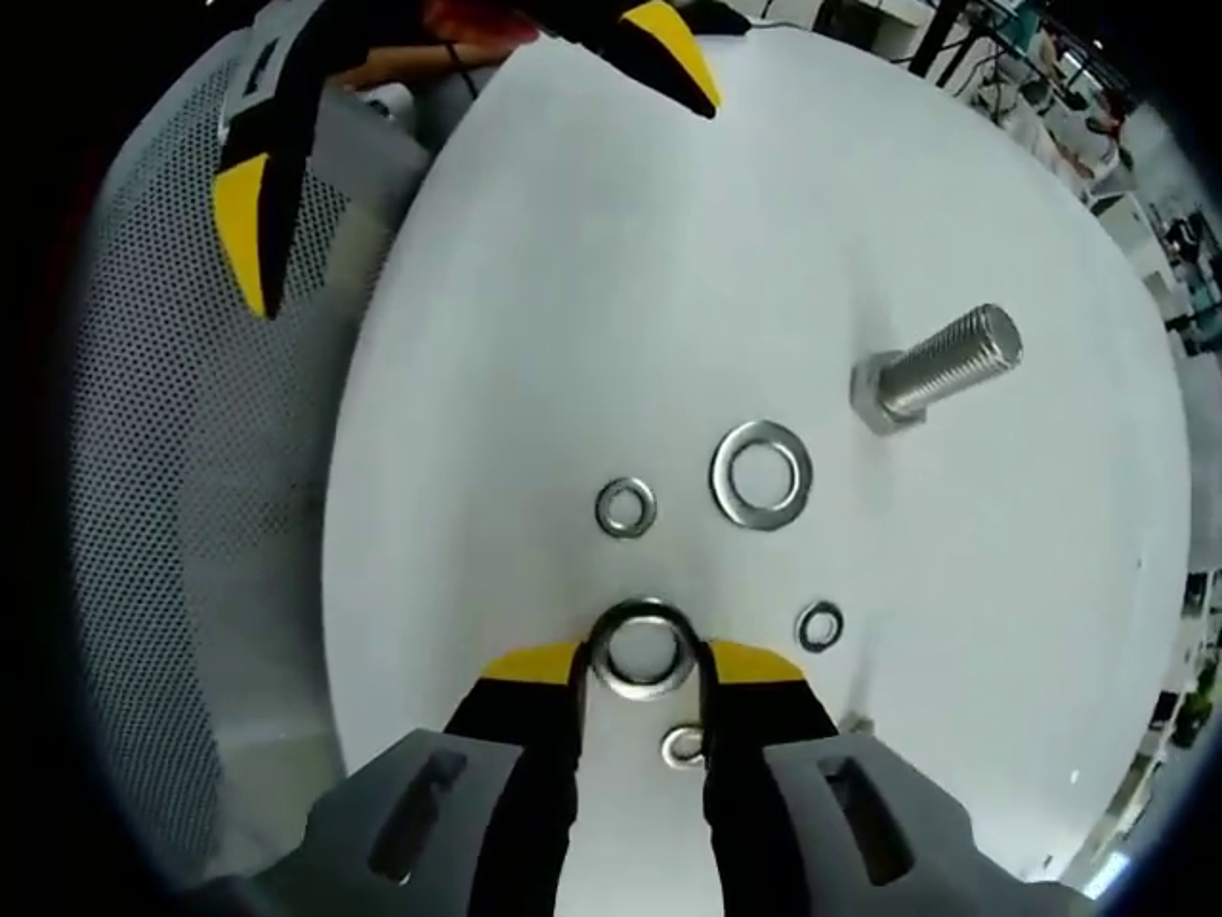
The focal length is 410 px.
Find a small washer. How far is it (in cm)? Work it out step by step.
Location: (625, 486)
Edges: (596, 508), (655, 508)
Apparent size = 655 − 596 = 59 px
Real size ≈ 1.9 cm
Distance from the camera = focal length × real size / apparent size = 410 × 1.9 / 59 = 13.2 cm
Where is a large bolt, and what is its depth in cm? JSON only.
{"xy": [898, 383], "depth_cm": 10.8}
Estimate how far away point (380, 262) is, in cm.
14.8
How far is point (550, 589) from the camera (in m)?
0.126
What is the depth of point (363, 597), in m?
0.127
